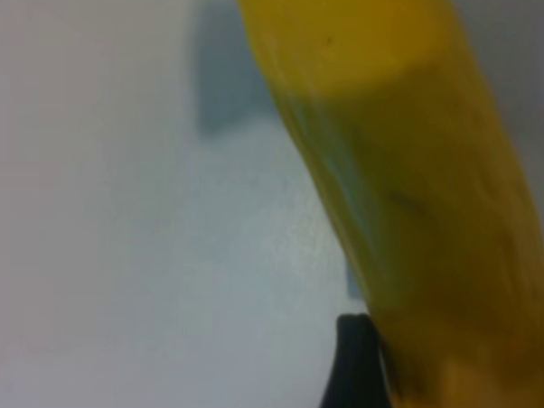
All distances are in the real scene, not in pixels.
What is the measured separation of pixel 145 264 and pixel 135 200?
2.5 cm

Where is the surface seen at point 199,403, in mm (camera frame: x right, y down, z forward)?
(-29, 81, 191)

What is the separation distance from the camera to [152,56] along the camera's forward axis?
0.154 m

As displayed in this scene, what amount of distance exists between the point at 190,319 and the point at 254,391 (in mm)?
39

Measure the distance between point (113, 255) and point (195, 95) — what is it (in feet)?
0.231

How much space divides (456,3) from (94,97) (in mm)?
120

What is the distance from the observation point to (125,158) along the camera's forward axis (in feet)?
0.544

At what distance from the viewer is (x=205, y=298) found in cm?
17.8

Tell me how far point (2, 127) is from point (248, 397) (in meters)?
0.138

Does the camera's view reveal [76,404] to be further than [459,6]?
Yes

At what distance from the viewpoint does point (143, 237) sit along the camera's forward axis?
17.5 cm

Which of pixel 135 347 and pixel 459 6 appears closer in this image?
pixel 459 6

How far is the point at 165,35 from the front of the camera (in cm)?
15.1

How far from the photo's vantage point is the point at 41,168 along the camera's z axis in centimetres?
17.1

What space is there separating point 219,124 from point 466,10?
0.274 ft

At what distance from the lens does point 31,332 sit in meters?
0.194

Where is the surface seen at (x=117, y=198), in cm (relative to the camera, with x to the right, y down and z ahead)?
(-5.7, -0.2, 17.1)

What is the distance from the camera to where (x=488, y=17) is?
13.6 cm

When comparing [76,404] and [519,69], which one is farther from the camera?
[76,404]

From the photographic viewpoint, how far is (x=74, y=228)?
0.581 feet

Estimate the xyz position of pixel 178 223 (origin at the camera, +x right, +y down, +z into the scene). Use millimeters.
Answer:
(-34, 7, 171)
